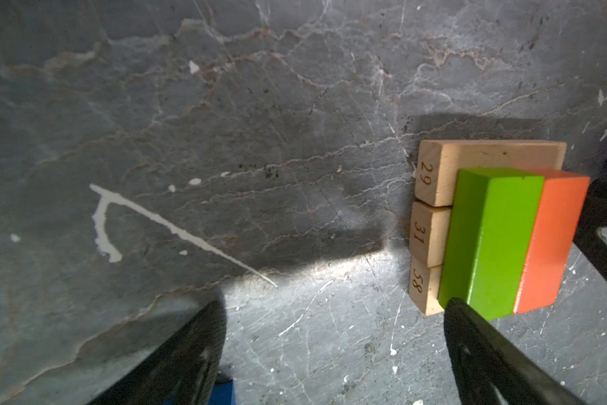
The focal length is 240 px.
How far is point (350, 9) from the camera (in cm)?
8.6
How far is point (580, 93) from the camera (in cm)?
13.3
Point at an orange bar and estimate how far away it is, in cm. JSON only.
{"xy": [566, 186], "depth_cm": 10.0}
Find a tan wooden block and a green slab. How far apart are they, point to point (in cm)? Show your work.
Tan wooden block: pixel (430, 219), depth ≈ 10.2 cm
Green slab: pixel (497, 194), depth ≈ 8.9 cm
Offset in the image plane ≈ 2.2 cm
Depth offset = 10.2 − 8.9 = 1.3 cm
Straight-line distance = √(offset in the image plane² + depth offset²) = √(2.2² + 1.3²) = 2.6 cm
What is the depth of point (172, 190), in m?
0.081
